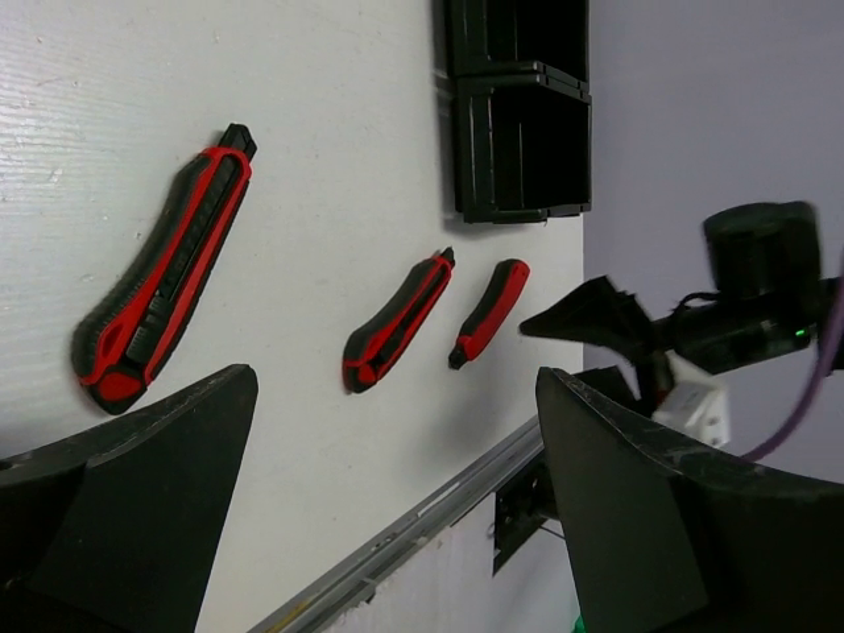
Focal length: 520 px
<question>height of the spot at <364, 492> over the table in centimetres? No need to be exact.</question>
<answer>0 centimeters.</answer>
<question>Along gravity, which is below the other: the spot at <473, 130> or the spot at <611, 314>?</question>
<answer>The spot at <473, 130>.</answer>
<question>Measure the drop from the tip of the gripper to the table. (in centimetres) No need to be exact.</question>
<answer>17 centimeters.</answer>
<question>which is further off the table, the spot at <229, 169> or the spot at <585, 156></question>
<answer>The spot at <585, 156>.</answer>
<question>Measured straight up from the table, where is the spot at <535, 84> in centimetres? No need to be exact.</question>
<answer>8 centimeters.</answer>
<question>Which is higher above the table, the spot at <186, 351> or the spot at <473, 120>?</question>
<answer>The spot at <473, 120>.</answer>
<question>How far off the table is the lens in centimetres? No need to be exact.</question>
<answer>26 centimeters.</answer>
